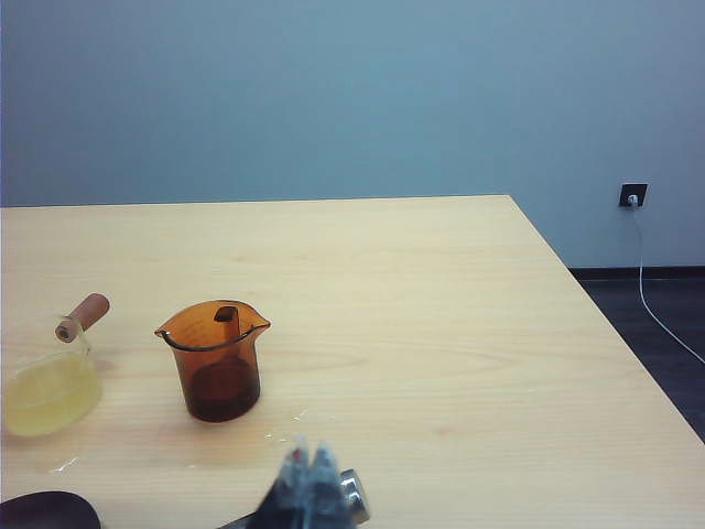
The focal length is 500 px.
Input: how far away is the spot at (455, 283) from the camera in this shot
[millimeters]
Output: The spot at (455, 283) sits about 491 millimeters away.
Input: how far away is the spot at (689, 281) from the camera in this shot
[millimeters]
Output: The spot at (689, 281) sits about 2170 millimeters away.
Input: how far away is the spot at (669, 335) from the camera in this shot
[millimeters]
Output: The spot at (669, 335) sits about 1822 millimeters away.
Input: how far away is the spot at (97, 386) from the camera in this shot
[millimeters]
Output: The spot at (97, 386) sits about 355 millimeters away.
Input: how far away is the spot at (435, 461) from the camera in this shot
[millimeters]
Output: The spot at (435, 461) sits about 298 millimeters away.
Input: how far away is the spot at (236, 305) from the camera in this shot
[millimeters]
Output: The spot at (236, 305) sits about 348 millimeters away.
